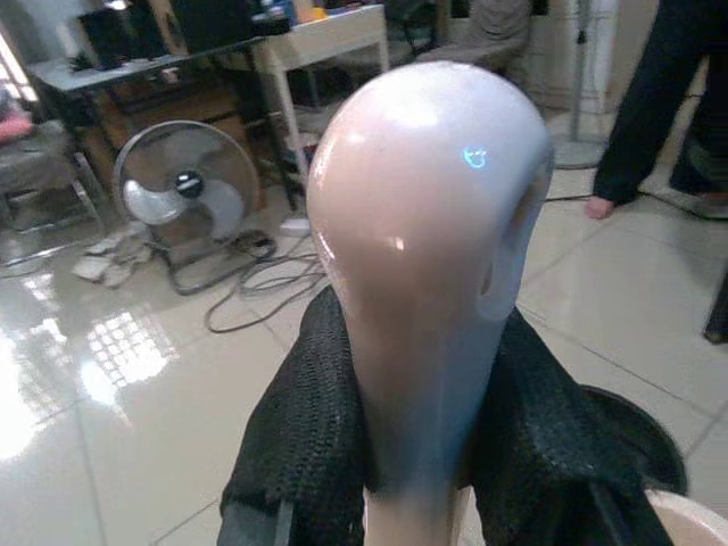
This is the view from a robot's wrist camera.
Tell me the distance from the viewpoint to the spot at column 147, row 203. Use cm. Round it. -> I'd estimate 139 cm.
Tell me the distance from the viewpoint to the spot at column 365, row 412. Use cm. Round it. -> I'd estimate 6 cm.
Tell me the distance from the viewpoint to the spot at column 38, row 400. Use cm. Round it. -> I'd estimate 117 cm.
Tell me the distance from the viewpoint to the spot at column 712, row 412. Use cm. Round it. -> I'd estimate 88 cm.
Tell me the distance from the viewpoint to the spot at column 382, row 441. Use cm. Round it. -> I'd estimate 7 cm.
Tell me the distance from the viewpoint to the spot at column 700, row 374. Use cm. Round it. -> I'd estimate 95 cm.
